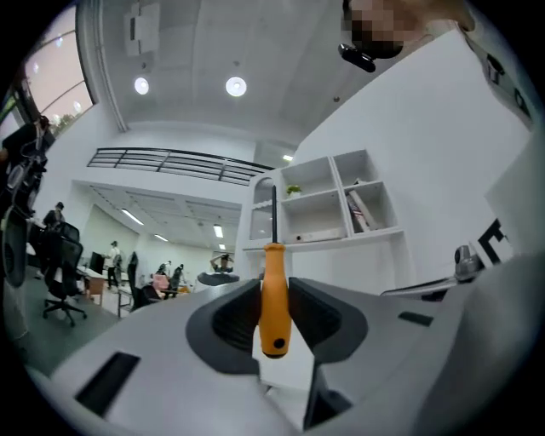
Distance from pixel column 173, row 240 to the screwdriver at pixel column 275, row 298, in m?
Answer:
6.707 m
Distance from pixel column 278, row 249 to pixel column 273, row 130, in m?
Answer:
4.713 m
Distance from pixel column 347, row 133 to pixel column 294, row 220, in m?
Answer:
1.305 m
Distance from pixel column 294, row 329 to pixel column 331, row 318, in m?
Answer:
0.799 m
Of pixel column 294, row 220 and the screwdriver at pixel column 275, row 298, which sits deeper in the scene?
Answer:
pixel column 294, row 220
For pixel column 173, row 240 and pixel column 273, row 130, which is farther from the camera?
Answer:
pixel column 173, row 240
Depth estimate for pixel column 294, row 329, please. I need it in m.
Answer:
0.598 m
